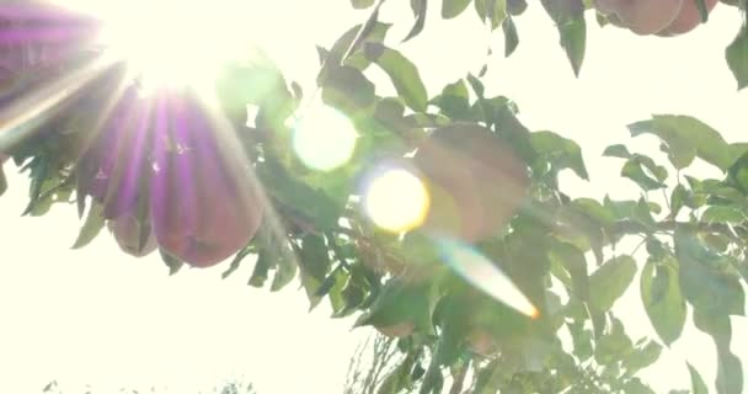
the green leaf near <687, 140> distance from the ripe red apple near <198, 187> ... 11 inches
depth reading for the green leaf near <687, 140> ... 29 inches
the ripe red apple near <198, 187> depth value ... 28 inches
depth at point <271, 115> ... 27 inches
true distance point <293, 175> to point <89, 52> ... 5 inches
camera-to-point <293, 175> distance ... 27 inches
